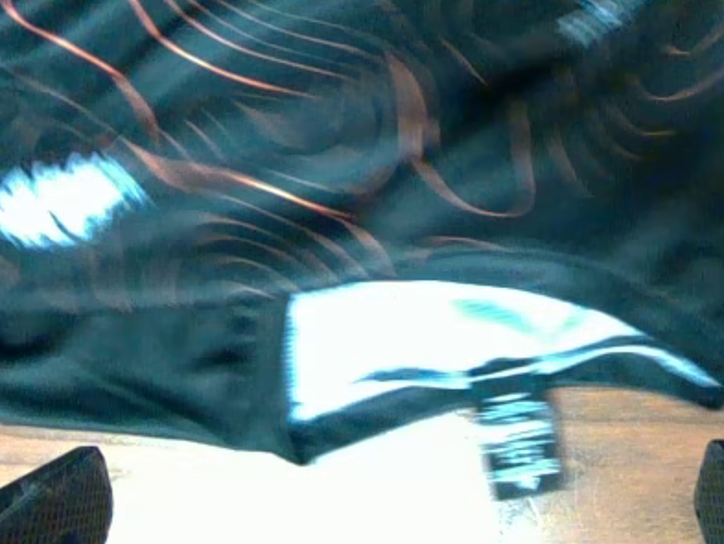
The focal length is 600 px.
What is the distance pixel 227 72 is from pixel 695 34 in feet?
0.610

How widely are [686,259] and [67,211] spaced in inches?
10.00

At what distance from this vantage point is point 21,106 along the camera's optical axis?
266mm

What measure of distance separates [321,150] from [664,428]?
0.178m

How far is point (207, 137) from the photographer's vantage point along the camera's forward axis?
25.3 cm

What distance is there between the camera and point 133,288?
25.6cm

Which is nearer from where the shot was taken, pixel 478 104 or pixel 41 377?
pixel 478 104

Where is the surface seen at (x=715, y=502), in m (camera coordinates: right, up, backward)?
(0.054, -0.035, -0.088)

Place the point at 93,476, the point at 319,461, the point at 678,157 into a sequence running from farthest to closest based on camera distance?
1. the point at 319,461
2. the point at 678,157
3. the point at 93,476

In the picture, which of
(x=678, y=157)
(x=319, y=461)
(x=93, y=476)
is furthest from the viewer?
(x=319, y=461)

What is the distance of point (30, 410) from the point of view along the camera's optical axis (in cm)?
26.9

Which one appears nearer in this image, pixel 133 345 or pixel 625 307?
pixel 625 307

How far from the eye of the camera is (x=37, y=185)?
0.263m

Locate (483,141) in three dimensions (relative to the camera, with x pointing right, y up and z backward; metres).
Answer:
(0.049, 0.052, -0.236)

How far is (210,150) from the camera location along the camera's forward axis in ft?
0.828

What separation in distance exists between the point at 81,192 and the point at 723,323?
0.873ft

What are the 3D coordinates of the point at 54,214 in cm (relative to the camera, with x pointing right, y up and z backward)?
(-13.1, 2.4, -26.2)

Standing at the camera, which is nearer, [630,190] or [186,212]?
[630,190]

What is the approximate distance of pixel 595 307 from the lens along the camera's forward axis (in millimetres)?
229

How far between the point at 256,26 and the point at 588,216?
0.508 ft

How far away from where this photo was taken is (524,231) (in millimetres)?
232

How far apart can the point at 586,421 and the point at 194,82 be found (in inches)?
8.40

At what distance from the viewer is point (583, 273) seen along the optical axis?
22.8 centimetres
